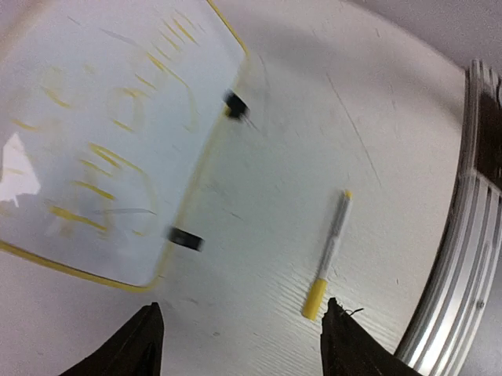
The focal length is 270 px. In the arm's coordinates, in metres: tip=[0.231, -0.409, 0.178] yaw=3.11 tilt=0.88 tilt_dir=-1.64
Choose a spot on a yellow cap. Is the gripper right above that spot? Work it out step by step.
Yellow cap: pixel (314, 299)
Where the gripper would land: (236, 306)
Gap right in the picture: about 0.078 m
Gap up in the picture: about 0.004 m
Picture right, in the arm's axes = (cos(yaw), sin(yaw)) = (cos(3.11), sin(3.11)) = (-1.000, 0.032)
Picture up, in the arm's axes = (-sin(yaw), cos(yaw)) = (-0.032, -1.000)
Move = gap right * picture right + gap up * picture up = 0.078 * (-1.000, 0.032) + 0.004 * (-0.032, -1.000) = (-0.078, -0.002) m
Goal = tip + move = (0.231, -0.409) + (-0.078, -0.002) = (0.153, -0.411) m
Distance to move = sqrt((-0.078)^2 + (-0.002)^2) = 0.078 m
Lined up (within 0.02 m)? 0.078 >= 0.02, so no
